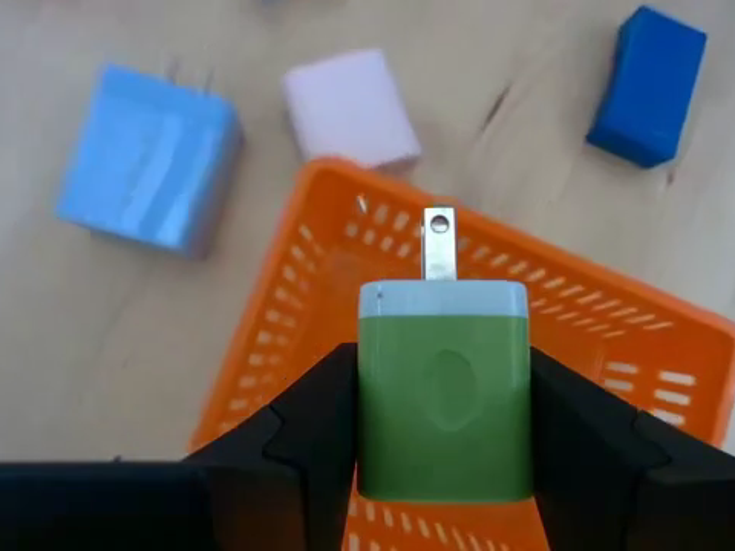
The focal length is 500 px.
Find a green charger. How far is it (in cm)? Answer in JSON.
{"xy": [443, 352], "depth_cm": 8.4}
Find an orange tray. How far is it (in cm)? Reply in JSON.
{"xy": [640, 342], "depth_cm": 18.6}
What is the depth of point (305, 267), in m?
0.172
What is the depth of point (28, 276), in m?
0.177
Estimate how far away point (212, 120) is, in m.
0.166
